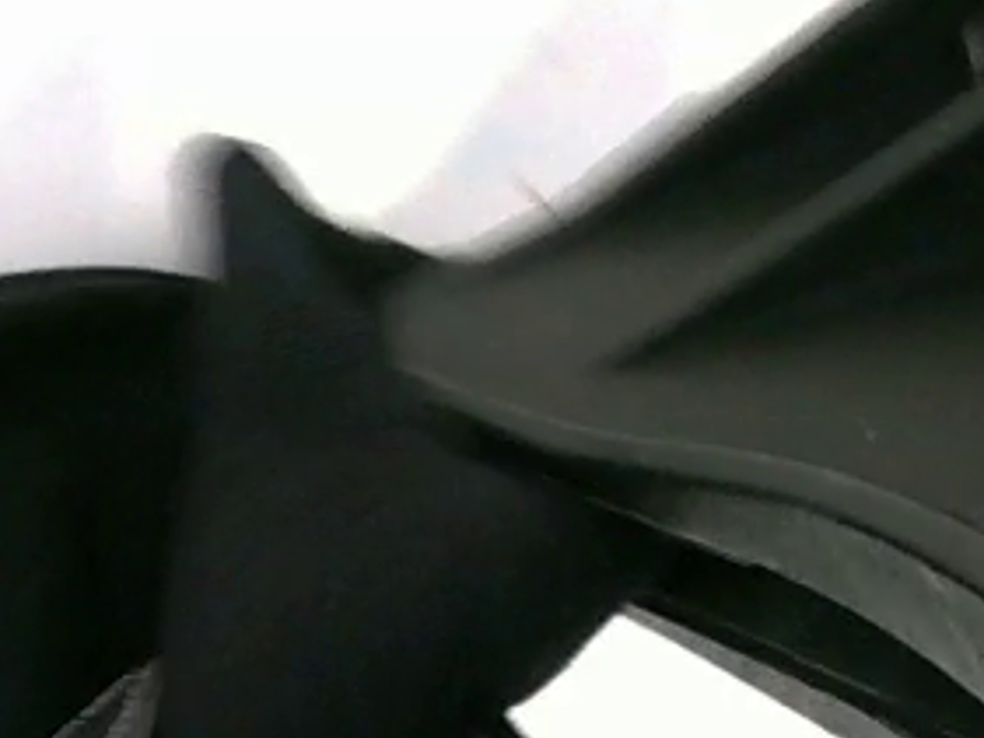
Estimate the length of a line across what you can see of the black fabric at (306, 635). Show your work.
Actual size: about 3.9 cm
Opposite edges: (161, 623), (566, 658)
Size in the image = sqrt((566 - 161)^2 + (658 - 623)^2) = 407 px
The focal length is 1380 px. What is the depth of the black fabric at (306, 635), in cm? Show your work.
Distance = focal length * actual size / size in the image = 1380 * 3.9 / 407 = 13.2 cm
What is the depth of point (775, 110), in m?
0.131
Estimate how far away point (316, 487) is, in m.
0.132
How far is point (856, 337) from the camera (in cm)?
11.4
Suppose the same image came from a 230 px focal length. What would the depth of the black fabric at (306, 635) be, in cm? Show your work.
Distance = focal length * actual size / size in the image = 230 * 3.9 / 407 = 2.2 cm
